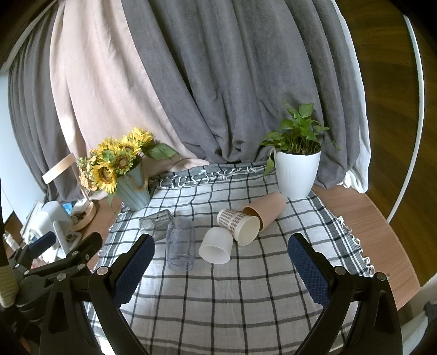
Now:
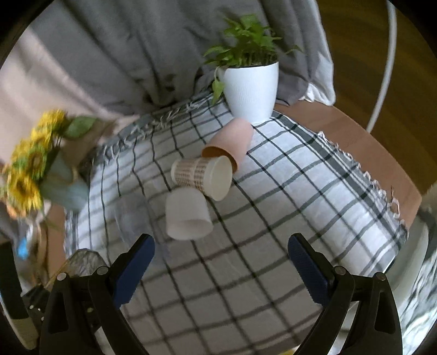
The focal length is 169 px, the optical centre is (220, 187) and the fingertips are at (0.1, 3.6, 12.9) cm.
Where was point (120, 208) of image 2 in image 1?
[171, 224]
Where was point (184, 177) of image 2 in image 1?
[224, 222]
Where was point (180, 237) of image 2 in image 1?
[206, 259]
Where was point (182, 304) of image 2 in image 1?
[183, 300]
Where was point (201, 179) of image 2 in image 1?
[235, 226]
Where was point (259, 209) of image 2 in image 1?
[266, 261]
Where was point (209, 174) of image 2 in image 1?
[240, 225]
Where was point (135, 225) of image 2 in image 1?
[179, 239]
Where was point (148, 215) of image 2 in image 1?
[189, 236]
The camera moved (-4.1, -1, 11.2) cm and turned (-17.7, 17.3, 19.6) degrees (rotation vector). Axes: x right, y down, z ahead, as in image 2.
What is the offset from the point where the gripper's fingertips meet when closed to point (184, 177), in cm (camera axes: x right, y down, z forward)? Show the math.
Same point in image 1: (224, 222)
Lens distortion: small
Corrected for the turn = (224, 222) rotated by (17.7, -17.3, -19.6) degrees = (176, 176)
Disparity in x = 176 - 184 = -8 px, too small to triangulate
Depth ≈ 27.2 cm
Right of the camera ≈ -6.0 cm
Down from the camera ≈ -1.6 cm
From the fingertips = (right, down, depth) - fingertips = (-6.0, -1.6, 27.2) - (0.1, 3.6, 12.9) = (-6.1, -5.2, 14.3) cm
Is that point where the fingertips would close? no
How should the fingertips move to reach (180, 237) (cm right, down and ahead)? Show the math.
Same point in image 1: (206, 259)
Lens distortion: too large to triangulate
Depth ≈ 24.6 cm
Right of the camera ≈ -6.1 cm
Down from the camera ≈ 7.6 cm
From the fingertips = (right, down, depth) - fingertips = (-6.1, 7.6, 24.6) - (0.1, 3.6, 12.9) = (-6.2, 4.0, 11.7) cm
Is that point where the fingertips would close? no
